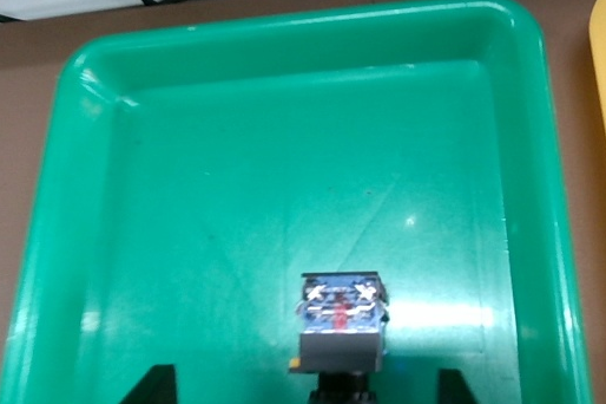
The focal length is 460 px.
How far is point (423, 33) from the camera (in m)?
0.230
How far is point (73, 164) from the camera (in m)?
0.238
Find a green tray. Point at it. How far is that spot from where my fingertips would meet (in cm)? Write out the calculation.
Where the fingertips would meet: at (311, 380), depth ≈ 16.4 cm
Green tray: at (232, 158), depth ≈ 24.5 cm
Ahead = object depth - fingertip depth = 24.5 - 16.4 = 8.1 cm
Right of the fingertips ≈ -4.8 cm
Down from the fingertips ≈ -9.0 cm
Straight-line distance = √(ahead² + right² + down²) = √(8.1² + (-4.8)² + (-9.0)²) = 13.0 cm
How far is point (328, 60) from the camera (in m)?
0.245
